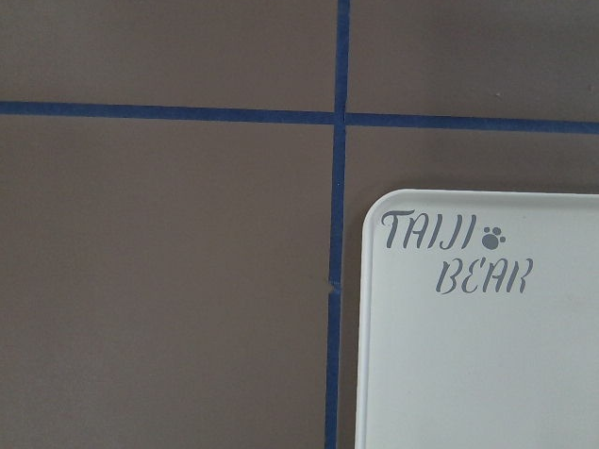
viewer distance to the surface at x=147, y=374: 355 mm
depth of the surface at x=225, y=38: 339 mm
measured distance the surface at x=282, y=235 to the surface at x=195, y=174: 84 mm
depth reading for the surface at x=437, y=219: 356 mm
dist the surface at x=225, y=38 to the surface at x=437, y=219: 219 mm
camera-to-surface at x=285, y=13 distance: 340 mm
